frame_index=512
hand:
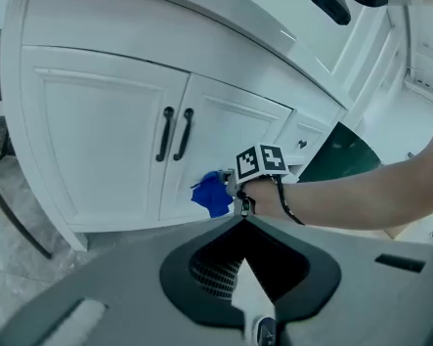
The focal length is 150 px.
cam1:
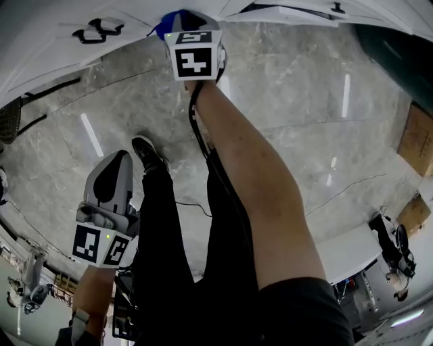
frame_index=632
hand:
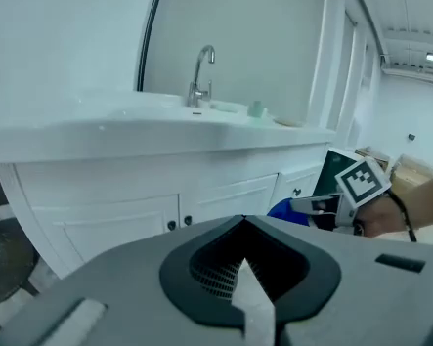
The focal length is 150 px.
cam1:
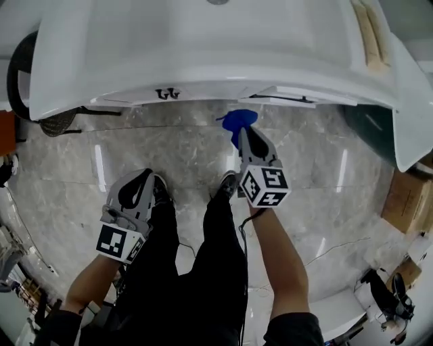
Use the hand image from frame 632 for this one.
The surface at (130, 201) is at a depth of 27.1 centimetres.
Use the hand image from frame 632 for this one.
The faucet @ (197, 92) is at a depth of 61.6 centimetres.
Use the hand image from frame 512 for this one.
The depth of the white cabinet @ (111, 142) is 26.2 centimetres.
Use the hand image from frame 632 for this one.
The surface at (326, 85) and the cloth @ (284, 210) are 166.7 centimetres apart.
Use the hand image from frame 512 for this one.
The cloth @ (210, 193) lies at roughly 41.3 centimetres from the camera.
